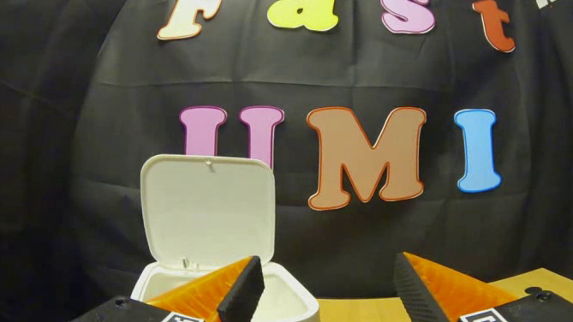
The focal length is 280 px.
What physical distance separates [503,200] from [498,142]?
0.659ft

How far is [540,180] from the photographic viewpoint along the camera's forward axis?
56.1 centimetres

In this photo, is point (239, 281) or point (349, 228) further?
point (349, 228)

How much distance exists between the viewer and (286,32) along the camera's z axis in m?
0.732

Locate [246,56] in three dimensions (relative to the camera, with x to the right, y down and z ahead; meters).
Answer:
(-0.127, -0.339, 0.734)

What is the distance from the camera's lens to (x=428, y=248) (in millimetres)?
657

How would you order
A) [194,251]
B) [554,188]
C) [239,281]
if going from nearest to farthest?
[239,281], [194,251], [554,188]

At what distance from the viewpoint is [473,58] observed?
0.639m

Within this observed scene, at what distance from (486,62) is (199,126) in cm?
91.3

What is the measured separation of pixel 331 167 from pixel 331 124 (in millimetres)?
125

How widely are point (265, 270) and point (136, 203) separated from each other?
56.6cm

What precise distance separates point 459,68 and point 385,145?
36.8cm

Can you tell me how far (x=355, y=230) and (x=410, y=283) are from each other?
23.96 inches

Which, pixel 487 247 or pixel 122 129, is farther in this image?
pixel 122 129

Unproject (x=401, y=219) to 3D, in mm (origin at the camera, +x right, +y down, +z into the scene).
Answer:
(303, 189, 674)

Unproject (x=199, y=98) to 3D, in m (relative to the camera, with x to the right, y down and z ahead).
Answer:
(-0.256, -0.198, 0.740)

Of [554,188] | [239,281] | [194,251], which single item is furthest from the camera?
[554,188]

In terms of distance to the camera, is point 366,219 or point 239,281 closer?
point 239,281

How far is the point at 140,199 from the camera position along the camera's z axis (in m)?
0.752

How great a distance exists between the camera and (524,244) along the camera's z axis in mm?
571

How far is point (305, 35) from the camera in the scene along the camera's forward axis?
72.7 centimetres

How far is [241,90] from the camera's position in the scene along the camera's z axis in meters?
0.725

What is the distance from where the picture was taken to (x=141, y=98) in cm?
76.0
